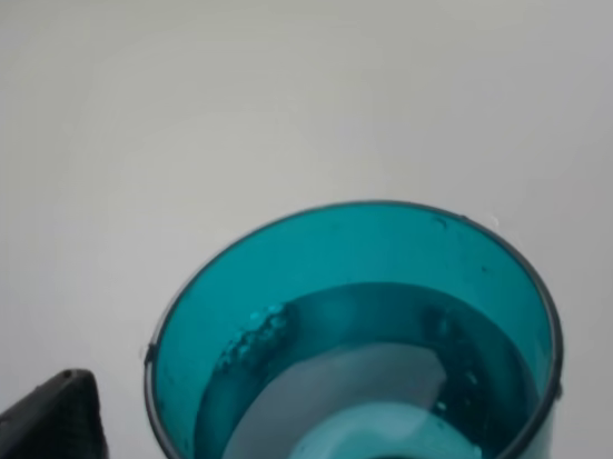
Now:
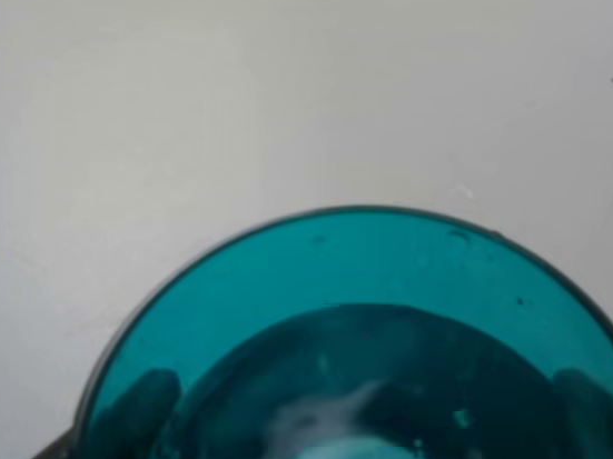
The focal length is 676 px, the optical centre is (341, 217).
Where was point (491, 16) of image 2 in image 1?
[528, 70]
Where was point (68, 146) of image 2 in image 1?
[161, 189]
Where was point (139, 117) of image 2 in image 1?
[219, 165]
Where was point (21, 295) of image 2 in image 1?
[120, 307]
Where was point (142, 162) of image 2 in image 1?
[221, 201]
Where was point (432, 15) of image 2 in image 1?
[475, 71]
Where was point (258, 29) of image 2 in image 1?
[322, 89]
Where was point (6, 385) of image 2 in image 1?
[106, 376]
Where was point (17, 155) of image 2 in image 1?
[120, 197]
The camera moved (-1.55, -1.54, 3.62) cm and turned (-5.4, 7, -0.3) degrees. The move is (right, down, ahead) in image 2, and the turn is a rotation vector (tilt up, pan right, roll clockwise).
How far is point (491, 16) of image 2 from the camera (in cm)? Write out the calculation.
In image 1: (528, 70)
Lens distortion: small
Without the rotation = (528, 70) rotated by (5.4, -7, 0.3) degrees = (446, 7)
Disparity in x = 446 - 491 = -45 px
Pixels from centre = 446 - 341 = 105 px
Depth = (focal length · move right - pixels from centre · move ahead) / disparity = (676 · (-1.55) - 105 · 3.62) / (-45) = (-1047.8 - 380.1) / (-45) = -1427.9 / (-45) = 31.7 cm
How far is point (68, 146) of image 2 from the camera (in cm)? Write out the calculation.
In image 1: (161, 189)
Lens distortion: small
Without the rotation = (161, 189) rotated by (5.4, -7, 0.3) degrees = (67, 121)
Disparity in y = 121 - 146 = -25 px
Pixels from centre = 121 - 217 = -96 px
Depth = (focal length · move down - pixels from centre · move ahead) / disparity = (676 · (-1.54) - (-96) · 3.62) / (-25) = (-1041.04 - (-347.52)) / (-25) = -693.52 / (-25) = 27.7 cm
